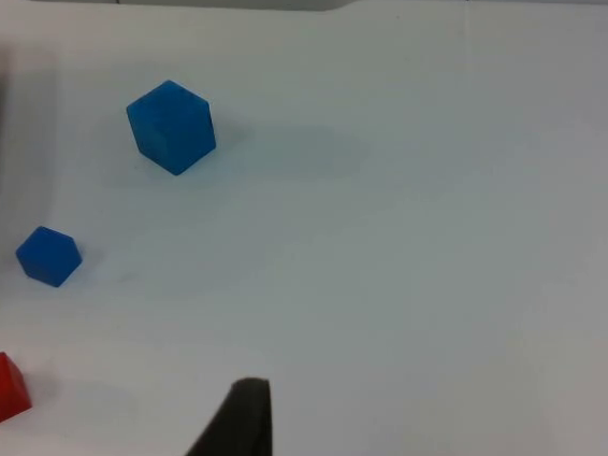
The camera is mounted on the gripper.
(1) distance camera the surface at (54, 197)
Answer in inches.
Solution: 21.5 in
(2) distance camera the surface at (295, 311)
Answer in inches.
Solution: 18.2 in
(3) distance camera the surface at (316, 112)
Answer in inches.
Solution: 24.0 in
